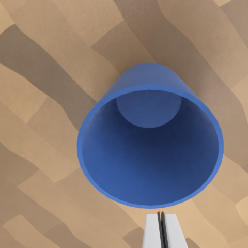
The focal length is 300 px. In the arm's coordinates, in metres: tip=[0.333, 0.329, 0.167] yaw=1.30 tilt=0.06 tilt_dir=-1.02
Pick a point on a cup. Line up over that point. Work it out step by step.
Cup: pixel (150, 140)
Going straight down, the gripper lands at: (153, 89)
Gap right in the picture ≈ -0.002 m
Gap up in the picture ≈ -0.041 m
Picture right, in the arm's axes = (cos(yaw), sin(yaw)) = (cos(1.30), sin(1.30)) = (0.267, 0.964)
Picture up, in the arm's axes = (-sin(yaw), cos(yaw)) = (-0.964, 0.267)
Move = gap right × picture right + gap up × picture up = -0.002 × (0.267, 0.964) + (-0.041) × (-0.964, 0.267) = (0.039, -0.013) m
Goal = tip + move = (0.333, 0.329) + (0.039, -0.013) = (0.372, 0.316) m
Distance to move = √(0.039² + (-0.013)²) = 0.041 m
Already lined up (within 0.02 m)? 0.041 ≥ 0.02, so no
